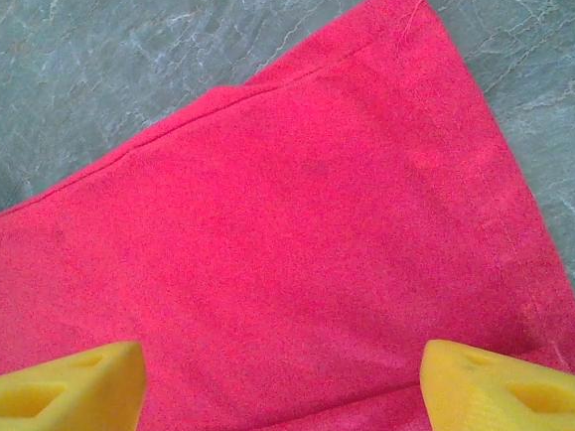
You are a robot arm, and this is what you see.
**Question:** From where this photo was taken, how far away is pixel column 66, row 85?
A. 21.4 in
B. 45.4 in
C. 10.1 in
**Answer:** C

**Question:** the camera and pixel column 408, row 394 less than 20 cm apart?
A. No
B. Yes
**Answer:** B

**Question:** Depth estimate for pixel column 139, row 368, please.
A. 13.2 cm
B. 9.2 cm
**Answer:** B

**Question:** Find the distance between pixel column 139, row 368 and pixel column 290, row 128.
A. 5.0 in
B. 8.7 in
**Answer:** A

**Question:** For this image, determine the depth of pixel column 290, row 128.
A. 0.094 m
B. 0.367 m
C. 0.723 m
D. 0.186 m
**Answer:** D

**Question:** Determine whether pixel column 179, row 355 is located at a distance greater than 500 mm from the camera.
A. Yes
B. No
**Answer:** B

